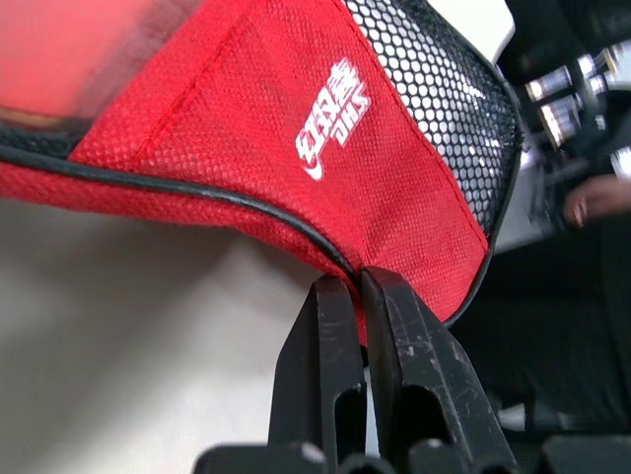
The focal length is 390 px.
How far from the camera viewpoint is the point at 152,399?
122mm

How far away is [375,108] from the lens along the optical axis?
0.132 metres

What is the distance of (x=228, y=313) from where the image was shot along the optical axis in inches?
5.68

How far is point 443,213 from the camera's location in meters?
0.143

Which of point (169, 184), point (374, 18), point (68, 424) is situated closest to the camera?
point (169, 184)

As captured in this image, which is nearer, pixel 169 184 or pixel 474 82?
pixel 169 184

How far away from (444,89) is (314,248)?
0.107 meters

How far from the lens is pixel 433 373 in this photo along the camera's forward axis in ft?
0.204

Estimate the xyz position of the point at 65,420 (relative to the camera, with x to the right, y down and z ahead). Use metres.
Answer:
(-0.069, 0.049, 0.106)

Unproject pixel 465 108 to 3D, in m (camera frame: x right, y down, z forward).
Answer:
(0.065, -0.058, 0.168)

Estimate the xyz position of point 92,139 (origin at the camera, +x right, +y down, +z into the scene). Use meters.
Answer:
(-0.039, -0.018, 0.068)

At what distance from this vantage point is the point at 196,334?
135 millimetres

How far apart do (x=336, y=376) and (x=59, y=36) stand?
9.7cm

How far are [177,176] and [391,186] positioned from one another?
0.256ft

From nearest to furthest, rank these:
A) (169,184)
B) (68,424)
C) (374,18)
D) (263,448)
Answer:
(263,448)
(169,184)
(68,424)
(374,18)

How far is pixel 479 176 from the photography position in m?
0.169

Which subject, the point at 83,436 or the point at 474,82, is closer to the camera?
the point at 83,436

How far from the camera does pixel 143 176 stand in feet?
0.226

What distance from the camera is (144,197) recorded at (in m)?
0.070

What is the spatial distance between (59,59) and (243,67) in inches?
1.62

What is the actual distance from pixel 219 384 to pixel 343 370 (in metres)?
0.088

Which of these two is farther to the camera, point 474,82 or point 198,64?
point 474,82
